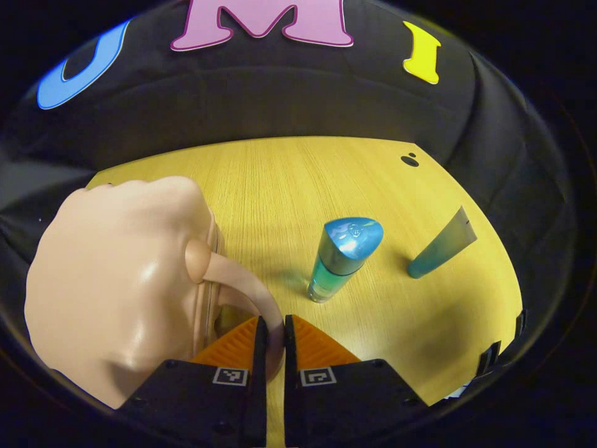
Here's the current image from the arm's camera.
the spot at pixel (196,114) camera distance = 34.7 centimeters
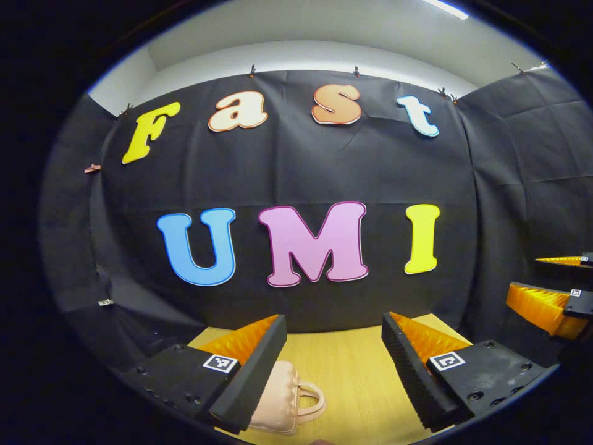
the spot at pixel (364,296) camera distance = 66.3 centimeters
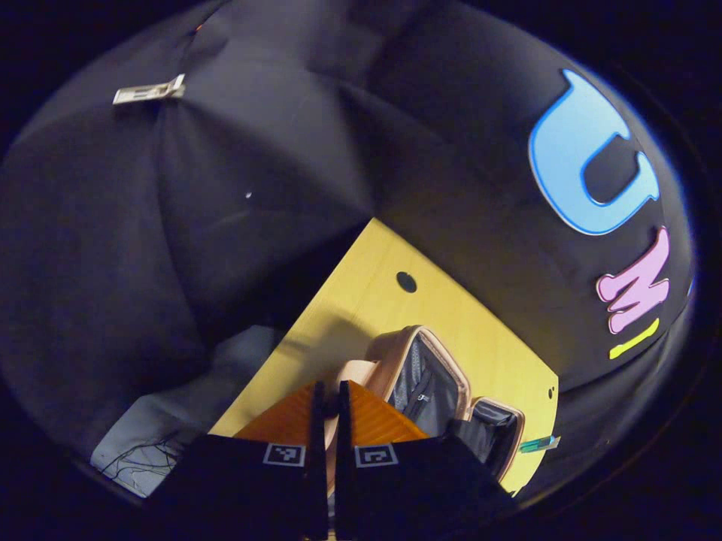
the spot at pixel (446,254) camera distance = 51.8 centimeters
